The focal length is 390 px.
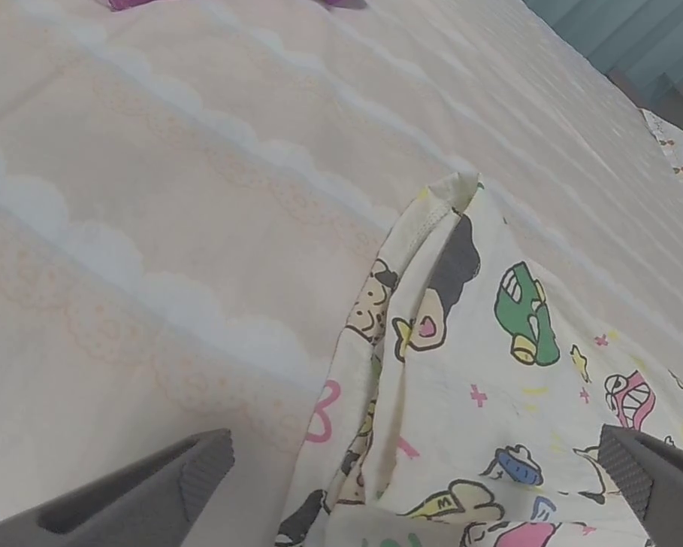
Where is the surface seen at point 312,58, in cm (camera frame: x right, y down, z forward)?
(-2.0, -12.5, 21.0)

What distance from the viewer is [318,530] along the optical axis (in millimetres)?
93

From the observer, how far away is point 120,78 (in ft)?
0.469

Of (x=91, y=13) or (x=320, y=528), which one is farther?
(x=91, y=13)

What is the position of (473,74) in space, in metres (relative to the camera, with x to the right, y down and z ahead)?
(0.119, -0.187, 0.322)

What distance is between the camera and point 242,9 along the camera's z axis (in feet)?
0.672

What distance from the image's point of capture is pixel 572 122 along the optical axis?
16.66 inches

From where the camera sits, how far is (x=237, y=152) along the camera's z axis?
15.3 centimetres

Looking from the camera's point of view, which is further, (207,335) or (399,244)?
(399,244)

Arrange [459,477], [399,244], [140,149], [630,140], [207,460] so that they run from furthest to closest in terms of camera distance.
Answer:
[630,140], [399,244], [140,149], [459,477], [207,460]

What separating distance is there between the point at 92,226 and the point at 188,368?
53 mm

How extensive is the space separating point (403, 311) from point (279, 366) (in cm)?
4.4

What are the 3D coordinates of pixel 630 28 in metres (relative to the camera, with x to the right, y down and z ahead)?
(1.078, -0.940, 1.056)

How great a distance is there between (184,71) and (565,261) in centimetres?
24.7

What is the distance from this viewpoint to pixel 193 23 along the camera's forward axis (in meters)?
0.179

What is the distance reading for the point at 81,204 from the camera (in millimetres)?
114

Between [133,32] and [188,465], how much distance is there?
18.4cm

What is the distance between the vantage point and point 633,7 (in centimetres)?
98.0

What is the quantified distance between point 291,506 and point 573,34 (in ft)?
5.472

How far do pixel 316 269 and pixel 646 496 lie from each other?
0.395ft

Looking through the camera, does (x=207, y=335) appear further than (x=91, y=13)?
No

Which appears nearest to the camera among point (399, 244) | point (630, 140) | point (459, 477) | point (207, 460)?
point (207, 460)

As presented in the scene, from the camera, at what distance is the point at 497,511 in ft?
0.341
